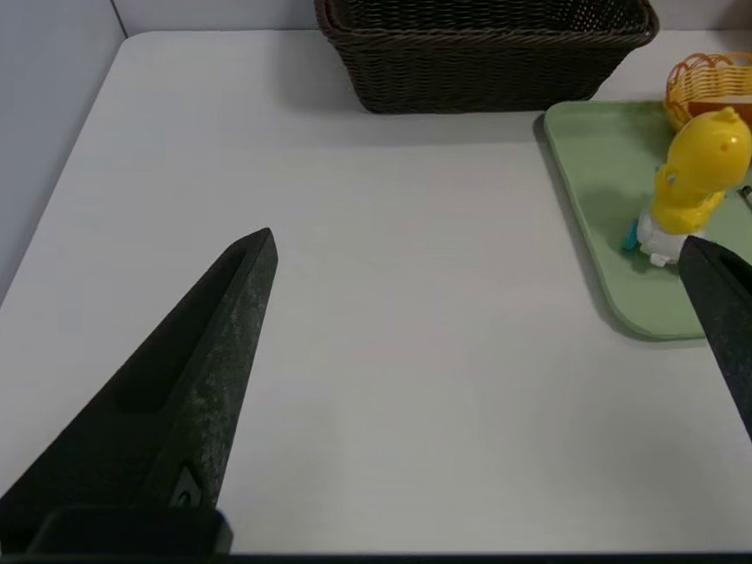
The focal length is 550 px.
From the image, the width of the yellow chick @ (711,149) is estimated at 4.7 cm.
The estimated depth of the yellow chick @ (711,149) from the camera is 34.8 cm.
In real life, the yellow chick @ (711,149) is about 8.6 cm long.
